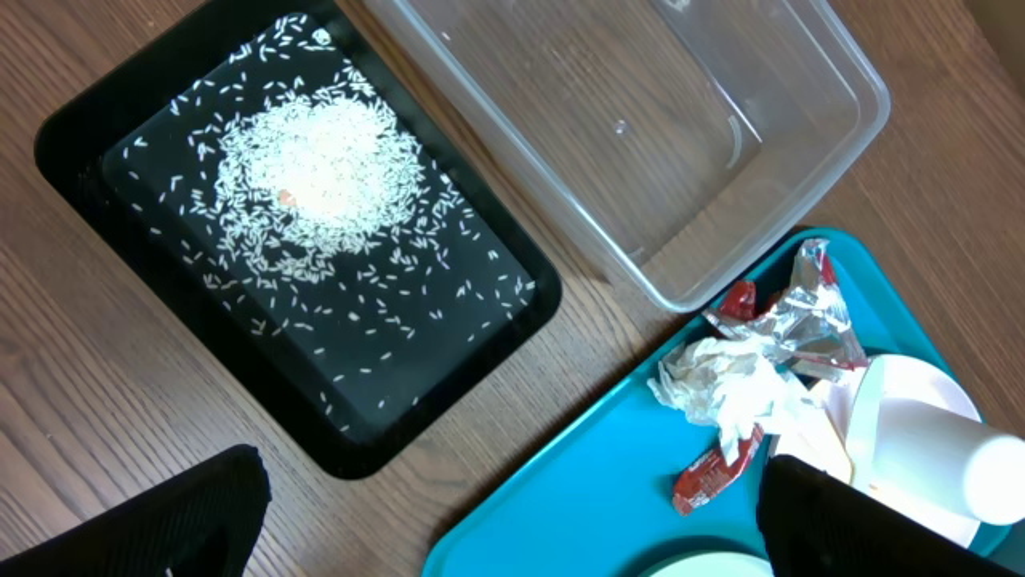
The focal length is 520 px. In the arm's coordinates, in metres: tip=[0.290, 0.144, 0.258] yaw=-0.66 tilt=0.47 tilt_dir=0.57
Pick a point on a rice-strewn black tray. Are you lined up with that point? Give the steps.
Rice-strewn black tray: at (361, 334)
Going straight down, the gripper lands at: (446, 334)
Gap right in the picture ≈ -0.057 m
Gap up in the picture ≈ 0.001 m
Picture right, in the arm's axes = (cos(yaw), sin(yaw)) = (cos(-0.66), sin(-0.66)) = (0.790, -0.613)
Picture up, in the arm's axes = (-sin(yaw), cos(yaw)) = (0.613, 0.790)
Move = gap right × picture right + gap up × picture up = -0.057 × (0.790, -0.613) + 0.001 × (0.613, 0.790) = (-0.044, 0.036) m
New position = tip + move = (0.290, 0.144) + (-0.044, 0.036) = (0.246, 0.180) m
Distance to move = √((-0.044)² + 0.036²) = 0.057 m
Lined up (within 0.02 m)? 0.057 ≥ 0.02, so no
